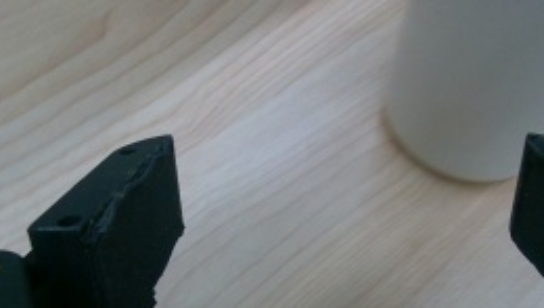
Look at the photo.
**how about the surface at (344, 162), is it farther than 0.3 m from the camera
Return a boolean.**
False

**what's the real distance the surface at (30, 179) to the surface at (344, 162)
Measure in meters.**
0.113 m

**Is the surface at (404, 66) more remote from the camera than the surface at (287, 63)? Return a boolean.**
False

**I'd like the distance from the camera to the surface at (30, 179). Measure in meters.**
0.171 m

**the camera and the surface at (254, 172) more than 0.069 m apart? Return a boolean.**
True

